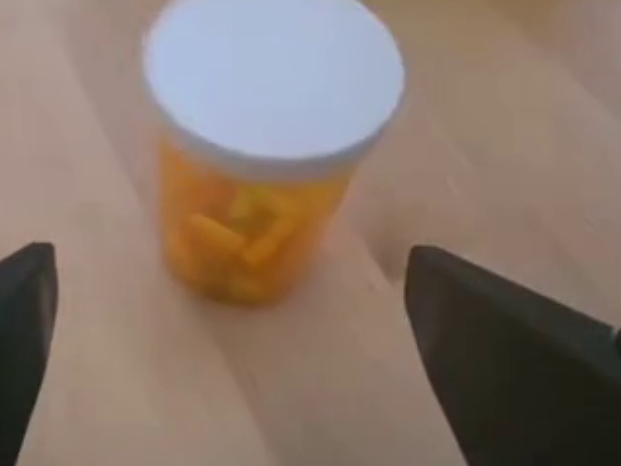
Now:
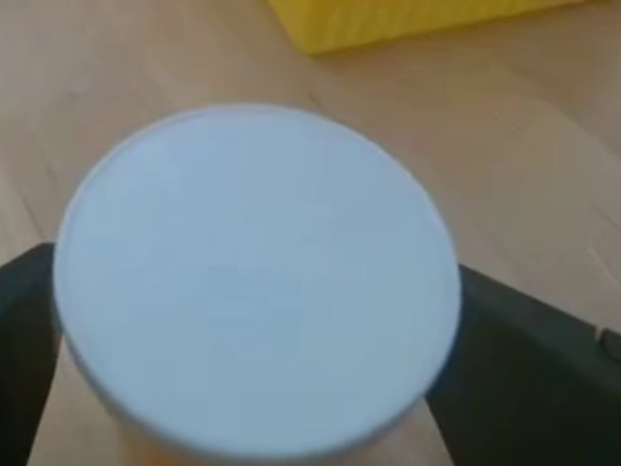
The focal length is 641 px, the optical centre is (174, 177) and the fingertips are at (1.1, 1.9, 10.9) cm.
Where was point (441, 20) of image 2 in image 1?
out of view
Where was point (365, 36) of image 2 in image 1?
out of view
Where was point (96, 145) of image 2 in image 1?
[132, 33]
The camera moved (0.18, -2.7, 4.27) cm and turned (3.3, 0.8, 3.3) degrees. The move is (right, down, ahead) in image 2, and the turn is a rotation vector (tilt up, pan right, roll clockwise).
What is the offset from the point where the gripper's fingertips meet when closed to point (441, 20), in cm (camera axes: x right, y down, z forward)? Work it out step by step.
Match in image 1: out of view, so can't triangulate
Depth by eye ≈ 18.4 cm
Right of the camera = (x − centre x) × depth ÷ focal length = (441 − 174) × 18.4 ÷ 641 = 7.7 cm
Down from the camera = (y − centre y) × depth ÷ focal length = (20 − 177) × 18.4 ÷ 641 = -4.5 cm
Offset = (right, down, depth) − fingertips = (7.7, -4.5, 18.4) − (1.1, 1.9, 10.9) = (6.6, -6.4, 7.5) cm
Would closing now pinch that exact spot? no
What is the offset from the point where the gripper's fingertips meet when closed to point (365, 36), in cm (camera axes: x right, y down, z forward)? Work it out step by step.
Match in image 1: out of view, so can't triangulate
Depth by eye ≈ 18.3 cm
Right of the camera = (x − centre x) × depth ÷ focal length = (365 − 174) × 18.3 ÷ 641 = 5.5 cm
Down from the camera = (y − centre y) × depth ÷ focal length = (36 − 177) × 18.3 ÷ 641 = -4.0 cm
Offset = (right, down, depth) − fingertips = (5.5, -4.0, 18.3) − (1.1, 1.9, 10.9) = (4.4, -5.9, 7.4) cm
Would closing now pinch that exact spot? no
